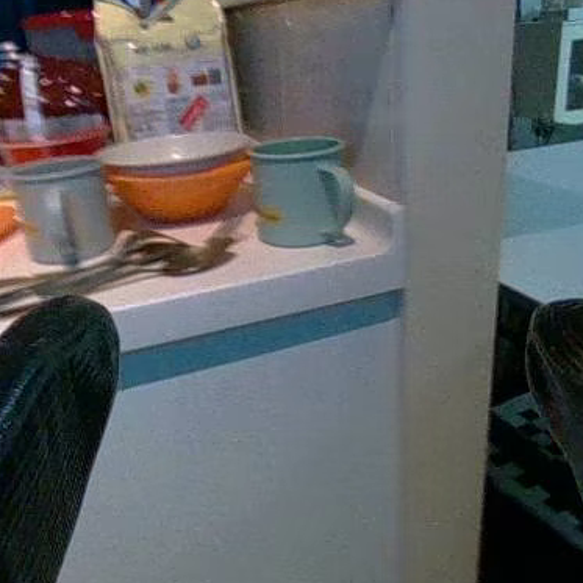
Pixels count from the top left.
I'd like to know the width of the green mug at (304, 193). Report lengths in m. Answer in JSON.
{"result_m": 0.084}
